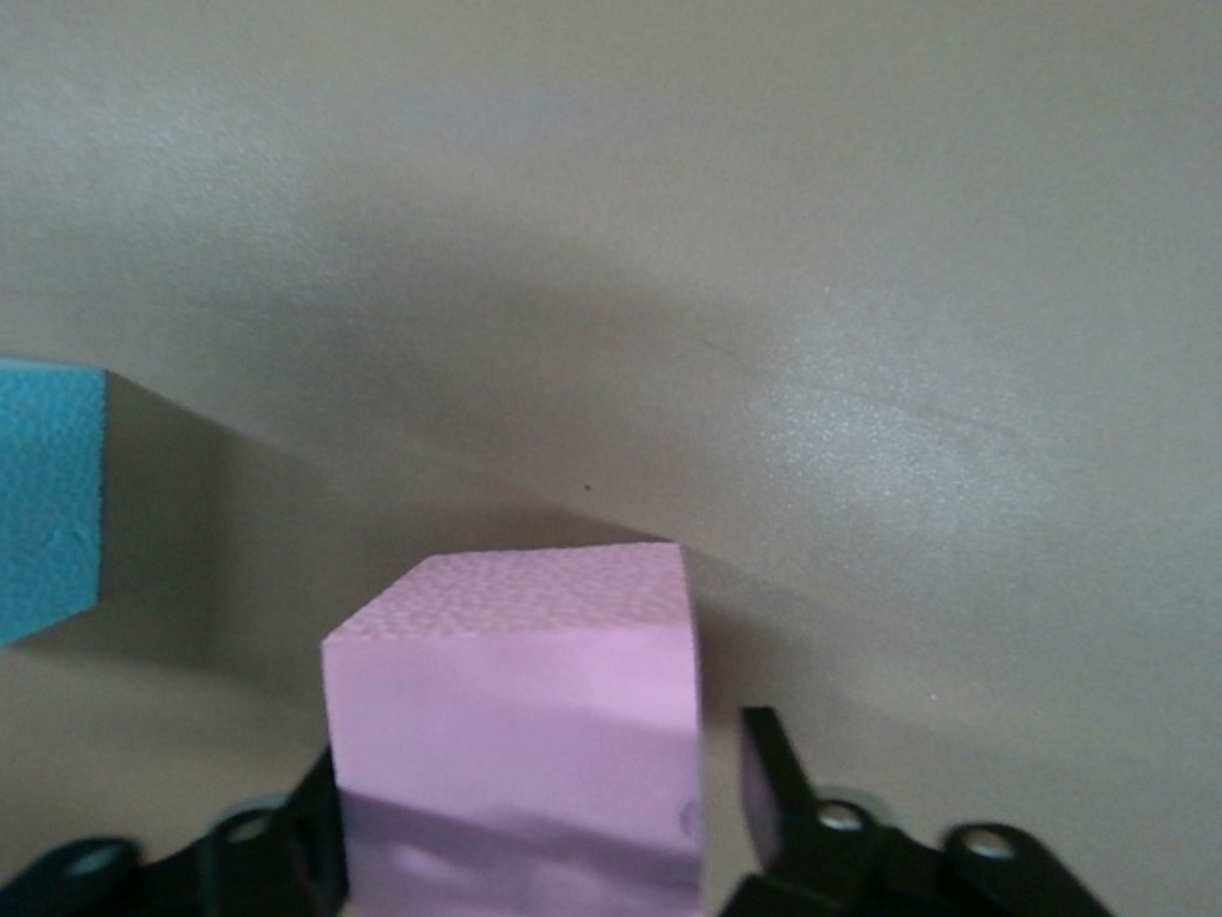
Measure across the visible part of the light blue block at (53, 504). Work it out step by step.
Actual size ≈ 6.0 cm
Opposite edges: (53, 365), (53, 625)
Size in the image = 625 − 365 = 260 px
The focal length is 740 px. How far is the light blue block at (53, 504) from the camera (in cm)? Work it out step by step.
Distance from the camera = focal length × actual size / size in the image = 740 × 6.0 / 260 = 17.1 cm
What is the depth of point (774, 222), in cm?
16.7
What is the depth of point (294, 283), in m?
0.173
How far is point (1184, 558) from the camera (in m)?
0.171
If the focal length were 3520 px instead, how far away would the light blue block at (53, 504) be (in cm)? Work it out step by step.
Distance from the camera = focal length × actual size / size in the image = 3520 × 6.0 / 260 = 81.2 cm
